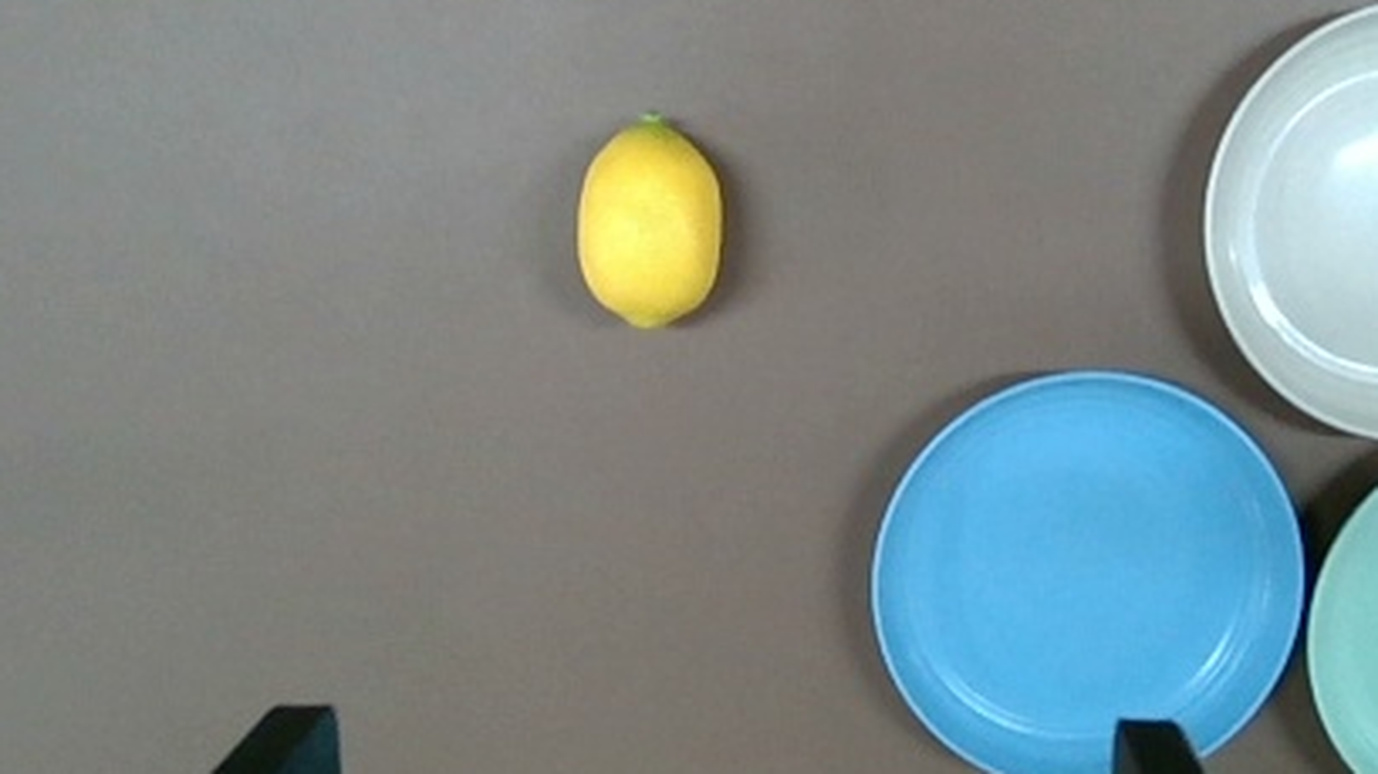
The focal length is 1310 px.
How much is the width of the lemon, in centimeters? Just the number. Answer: 6.0
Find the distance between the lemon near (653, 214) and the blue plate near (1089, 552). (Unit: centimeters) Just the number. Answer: 25.9
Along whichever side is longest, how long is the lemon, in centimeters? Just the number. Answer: 9.2
